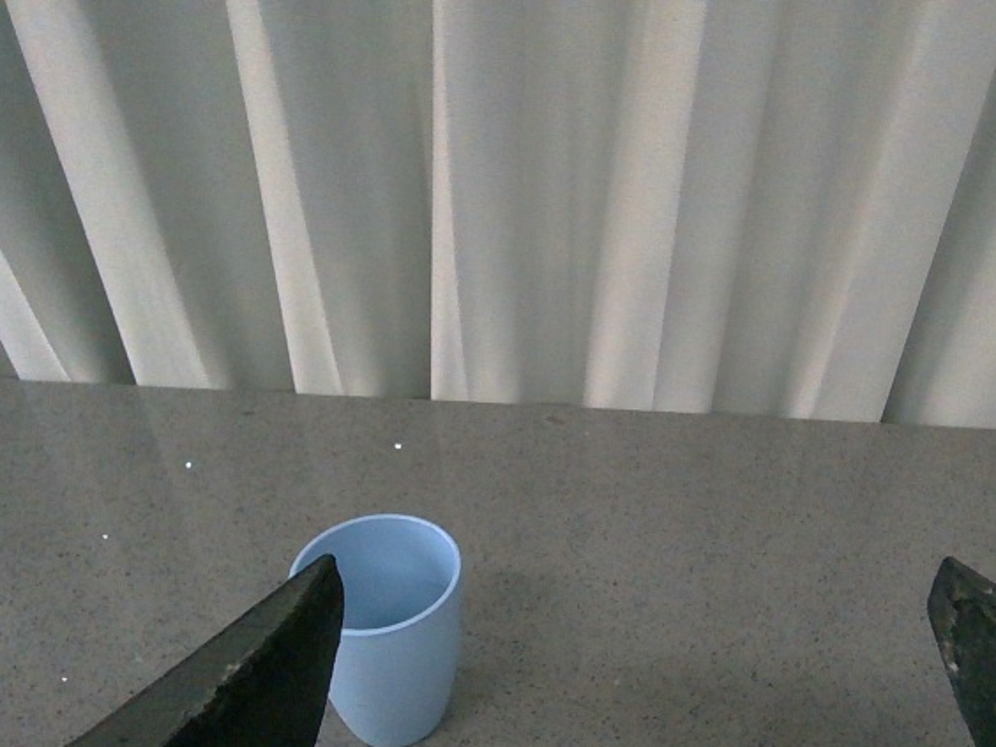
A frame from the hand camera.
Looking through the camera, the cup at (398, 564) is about 14.9 inches away.
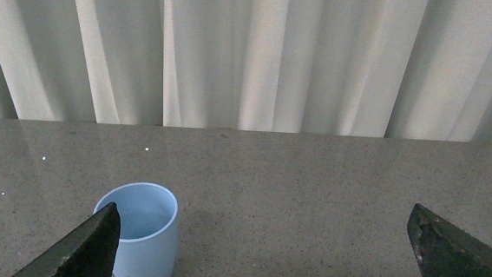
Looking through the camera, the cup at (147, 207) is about 14.9 inches away.
